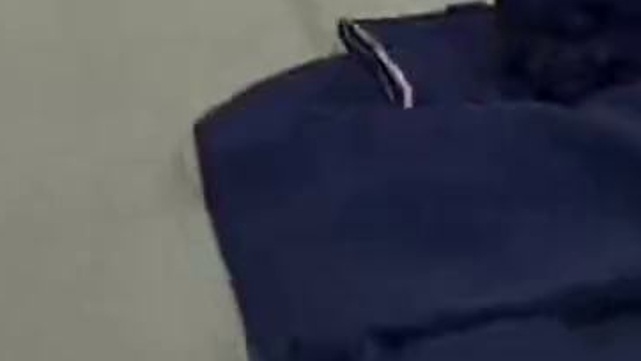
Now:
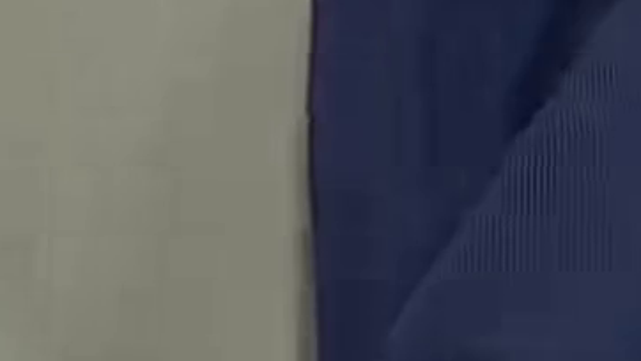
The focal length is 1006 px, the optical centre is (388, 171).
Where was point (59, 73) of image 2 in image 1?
out of view
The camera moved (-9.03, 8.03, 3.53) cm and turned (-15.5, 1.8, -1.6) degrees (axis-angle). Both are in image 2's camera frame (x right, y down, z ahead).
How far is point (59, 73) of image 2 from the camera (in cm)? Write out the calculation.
Match in image 1: out of view, so can't triangulate
Depth by eye ≈ 24.0 cm
